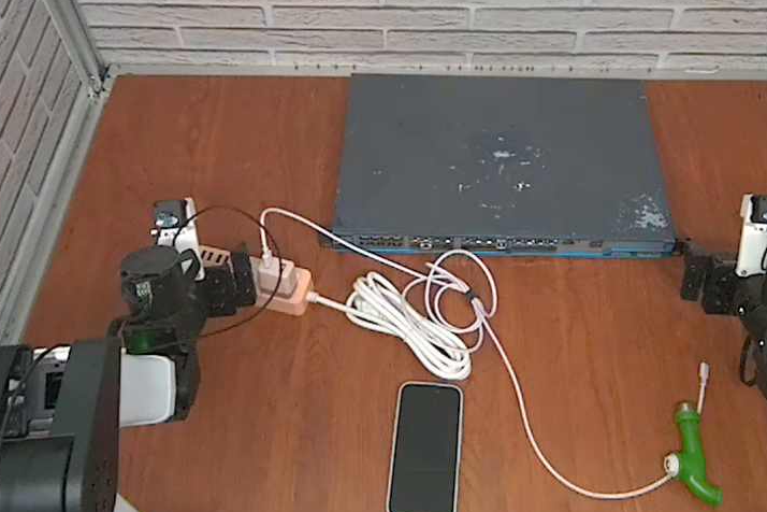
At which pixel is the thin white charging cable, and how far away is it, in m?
(480, 326), 0.951 m
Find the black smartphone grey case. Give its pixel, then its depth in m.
(424, 482), 0.836 m
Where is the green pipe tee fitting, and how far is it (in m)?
(692, 457), 0.847 m
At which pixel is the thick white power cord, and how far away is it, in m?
(374, 300), 0.933 m
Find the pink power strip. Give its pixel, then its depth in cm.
(294, 303), 95.0 cm
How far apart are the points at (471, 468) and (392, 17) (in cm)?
64.9
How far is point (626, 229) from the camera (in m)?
1.003
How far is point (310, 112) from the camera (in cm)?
118.7
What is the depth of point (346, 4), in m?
1.165
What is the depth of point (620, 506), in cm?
83.2
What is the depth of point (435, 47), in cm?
123.2
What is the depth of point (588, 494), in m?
0.834
